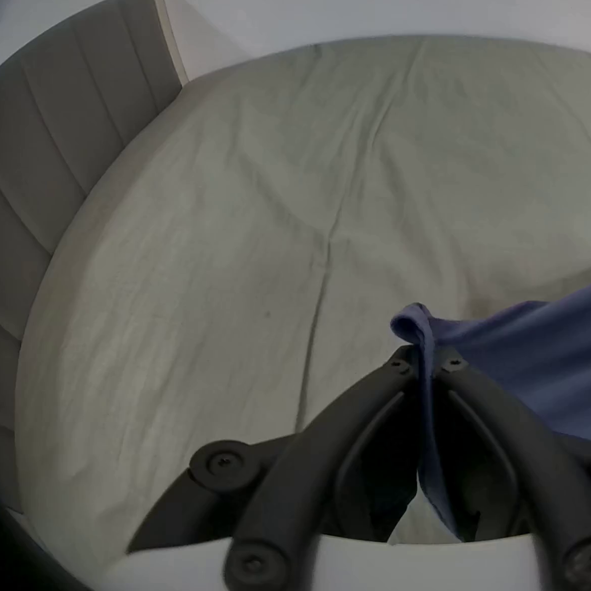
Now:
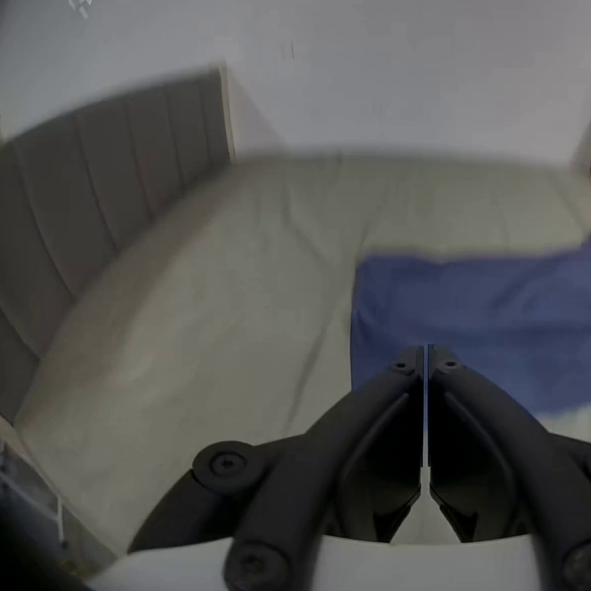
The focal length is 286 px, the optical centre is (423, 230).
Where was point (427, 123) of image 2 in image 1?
out of view
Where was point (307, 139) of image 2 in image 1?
[272, 37]
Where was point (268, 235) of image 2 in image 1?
[202, 174]
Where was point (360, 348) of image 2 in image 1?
hidden
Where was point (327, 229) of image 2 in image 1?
[292, 146]
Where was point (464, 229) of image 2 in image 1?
[519, 126]
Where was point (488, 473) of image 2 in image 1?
on the gripper
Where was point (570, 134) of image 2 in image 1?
out of view
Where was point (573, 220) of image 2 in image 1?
out of view
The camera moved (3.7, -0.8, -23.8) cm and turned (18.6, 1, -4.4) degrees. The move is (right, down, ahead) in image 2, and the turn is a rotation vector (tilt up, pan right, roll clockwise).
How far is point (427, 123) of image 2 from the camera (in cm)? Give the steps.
In image 1: out of view, so can't triangulate
Depth: about 100.0 cm
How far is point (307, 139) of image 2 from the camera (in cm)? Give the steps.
In image 1: (272, 37)
Lens distortion: too large to triangulate
Depth: about 99.1 cm
